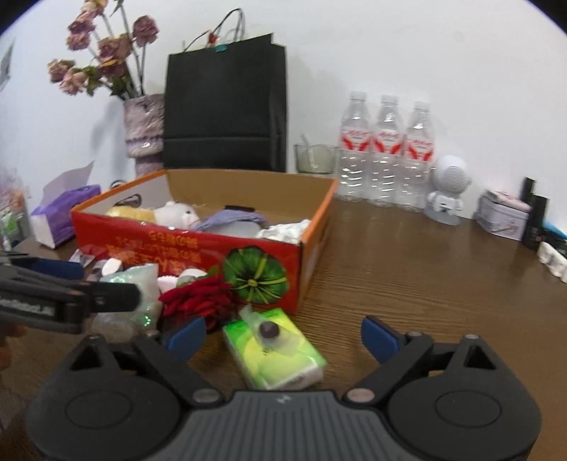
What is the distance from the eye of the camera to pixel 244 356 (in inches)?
6.57

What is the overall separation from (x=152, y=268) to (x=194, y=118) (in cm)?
40.1

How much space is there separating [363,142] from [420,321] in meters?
0.36

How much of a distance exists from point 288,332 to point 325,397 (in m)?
0.13

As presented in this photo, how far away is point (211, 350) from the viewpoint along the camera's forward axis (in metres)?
0.20

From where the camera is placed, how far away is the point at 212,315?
7.65 inches

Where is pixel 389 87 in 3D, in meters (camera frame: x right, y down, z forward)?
(0.217, -0.345, 0.430)

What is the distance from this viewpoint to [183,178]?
18.24 inches

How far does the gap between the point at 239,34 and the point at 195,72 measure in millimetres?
160

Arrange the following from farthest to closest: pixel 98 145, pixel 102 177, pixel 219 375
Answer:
pixel 102 177 → pixel 98 145 → pixel 219 375

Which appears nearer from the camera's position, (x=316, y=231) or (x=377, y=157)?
(x=316, y=231)

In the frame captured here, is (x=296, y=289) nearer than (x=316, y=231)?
Yes

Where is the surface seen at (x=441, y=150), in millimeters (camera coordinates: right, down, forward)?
(333, -223, 457)

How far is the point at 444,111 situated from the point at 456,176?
150mm

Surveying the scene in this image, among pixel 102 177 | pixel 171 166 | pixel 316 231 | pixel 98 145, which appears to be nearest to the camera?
pixel 316 231

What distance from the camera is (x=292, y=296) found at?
0.718 ft

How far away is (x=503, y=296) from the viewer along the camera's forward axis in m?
0.25

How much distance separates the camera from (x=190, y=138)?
486 mm

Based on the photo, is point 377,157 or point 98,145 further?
point 98,145

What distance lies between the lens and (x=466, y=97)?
1.251 feet

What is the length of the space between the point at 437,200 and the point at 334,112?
11.15 inches

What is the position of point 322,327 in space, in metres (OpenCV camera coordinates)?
(0.033, 0.062, 0.222)

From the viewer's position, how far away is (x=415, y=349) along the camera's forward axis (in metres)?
0.08
